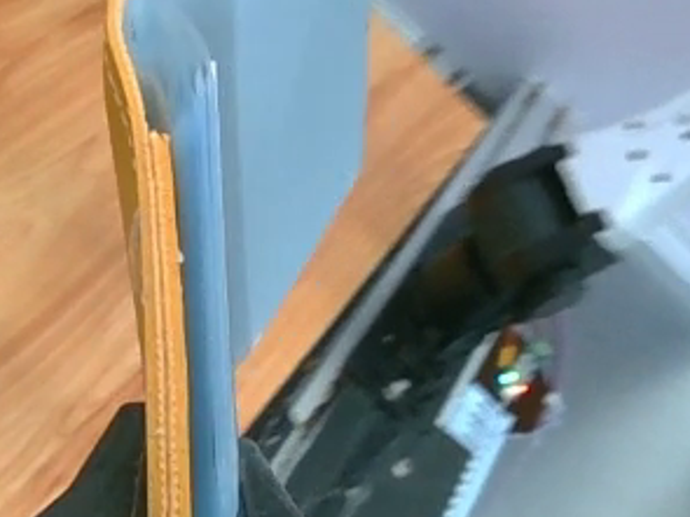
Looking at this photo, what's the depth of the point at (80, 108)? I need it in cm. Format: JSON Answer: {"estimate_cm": 62.0}
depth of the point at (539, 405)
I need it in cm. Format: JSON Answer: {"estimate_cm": 72.0}
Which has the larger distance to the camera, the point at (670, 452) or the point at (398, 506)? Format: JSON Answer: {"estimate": "point at (670, 452)"}
